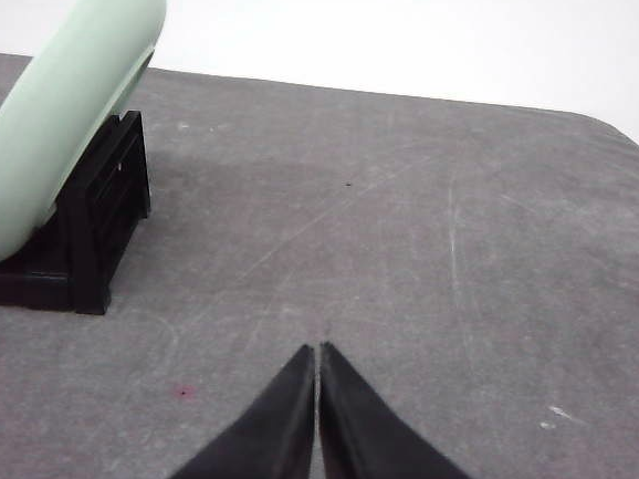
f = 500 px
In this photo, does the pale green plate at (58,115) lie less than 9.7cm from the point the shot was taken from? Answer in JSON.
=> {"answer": false}
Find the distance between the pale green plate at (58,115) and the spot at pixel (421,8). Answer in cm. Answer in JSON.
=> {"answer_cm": 54.0}
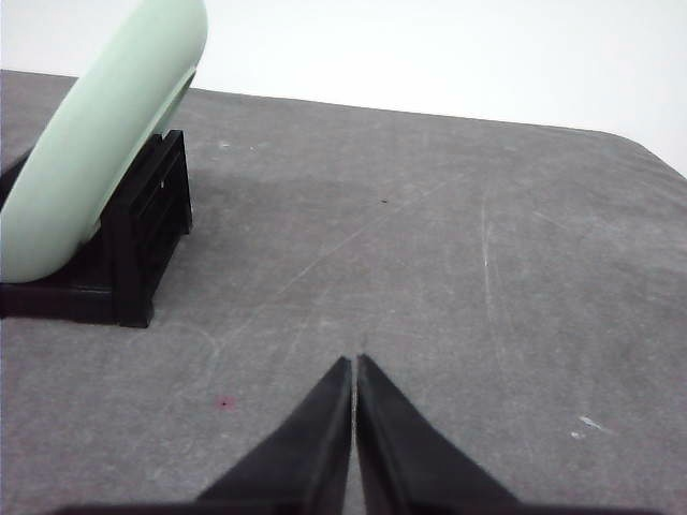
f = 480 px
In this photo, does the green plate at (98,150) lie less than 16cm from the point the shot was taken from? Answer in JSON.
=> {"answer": false}
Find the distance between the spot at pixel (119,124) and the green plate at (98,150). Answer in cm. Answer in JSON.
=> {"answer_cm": 1.4}
